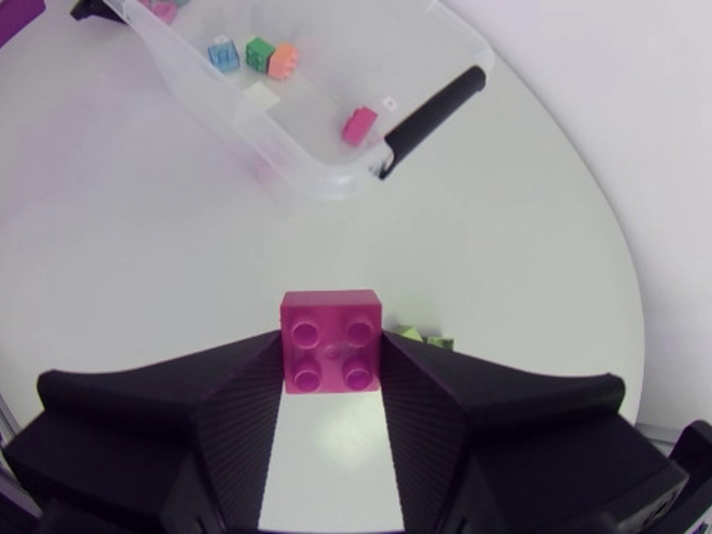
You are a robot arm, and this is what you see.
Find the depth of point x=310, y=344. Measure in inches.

3.8

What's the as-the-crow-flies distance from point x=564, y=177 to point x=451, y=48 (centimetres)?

33.9

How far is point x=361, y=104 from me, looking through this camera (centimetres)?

33.9

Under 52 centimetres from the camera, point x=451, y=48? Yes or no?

Yes

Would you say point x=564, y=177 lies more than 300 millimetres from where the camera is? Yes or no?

Yes

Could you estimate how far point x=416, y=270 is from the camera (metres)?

0.355

